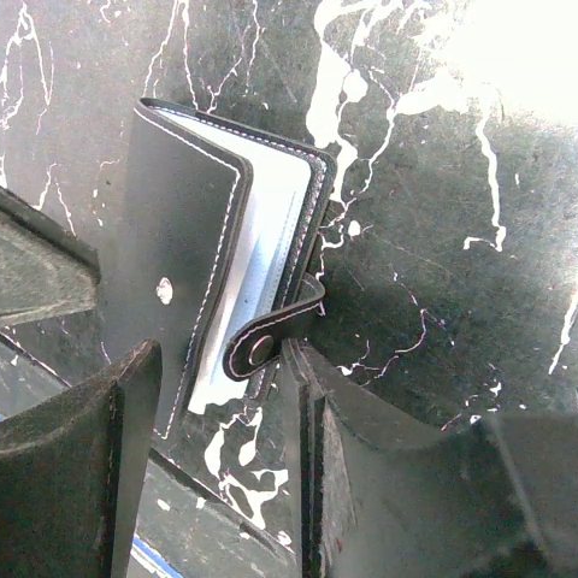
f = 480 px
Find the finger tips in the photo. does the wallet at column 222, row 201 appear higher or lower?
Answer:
higher
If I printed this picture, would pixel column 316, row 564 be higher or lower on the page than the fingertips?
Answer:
lower
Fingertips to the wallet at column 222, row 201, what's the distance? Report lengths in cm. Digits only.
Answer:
4.6
